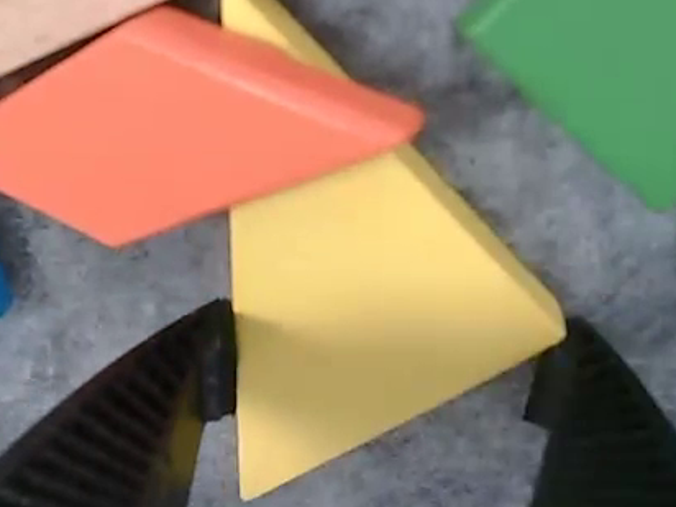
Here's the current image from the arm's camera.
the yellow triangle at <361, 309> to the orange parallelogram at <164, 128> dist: 1.6 inches
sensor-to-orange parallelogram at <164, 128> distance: 3.8 inches
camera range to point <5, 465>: 3.5 inches
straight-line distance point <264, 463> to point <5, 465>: 2.3 inches
